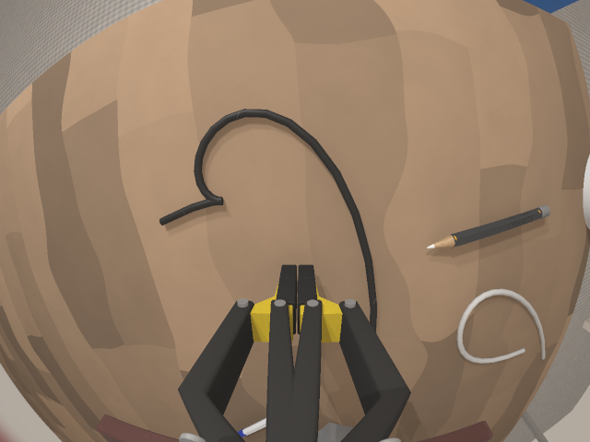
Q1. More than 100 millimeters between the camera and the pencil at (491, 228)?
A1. Yep.

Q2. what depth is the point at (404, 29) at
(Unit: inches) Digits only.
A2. 4.5

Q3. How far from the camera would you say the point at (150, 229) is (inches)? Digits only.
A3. 5.7

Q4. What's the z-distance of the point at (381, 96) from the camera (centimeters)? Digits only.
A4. 12.5

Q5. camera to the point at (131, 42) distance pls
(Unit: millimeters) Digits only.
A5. 117

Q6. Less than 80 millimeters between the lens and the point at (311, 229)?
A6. Nope.

